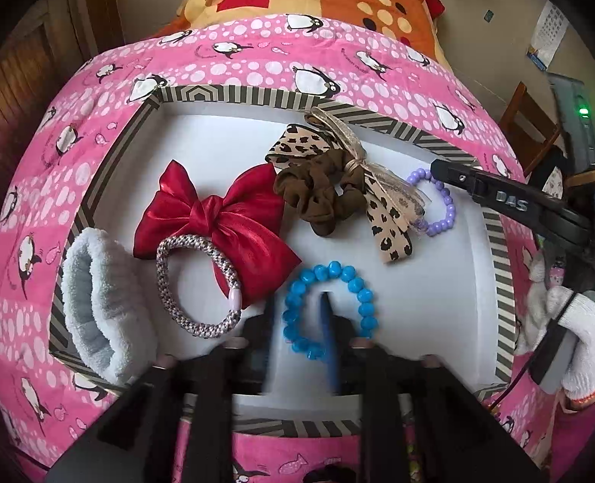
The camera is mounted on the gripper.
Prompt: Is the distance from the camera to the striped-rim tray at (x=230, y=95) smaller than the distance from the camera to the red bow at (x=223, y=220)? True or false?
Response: False.

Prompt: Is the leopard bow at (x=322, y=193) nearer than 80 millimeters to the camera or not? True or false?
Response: False.

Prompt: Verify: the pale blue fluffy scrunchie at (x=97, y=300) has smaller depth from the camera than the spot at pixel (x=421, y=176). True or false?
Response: True.

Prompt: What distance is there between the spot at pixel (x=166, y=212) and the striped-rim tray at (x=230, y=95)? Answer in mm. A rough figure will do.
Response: 115 millimeters.

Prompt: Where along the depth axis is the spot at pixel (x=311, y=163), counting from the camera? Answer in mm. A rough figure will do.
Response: 151 millimeters.

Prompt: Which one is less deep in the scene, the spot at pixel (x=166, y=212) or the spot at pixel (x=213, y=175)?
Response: The spot at pixel (x=166, y=212).

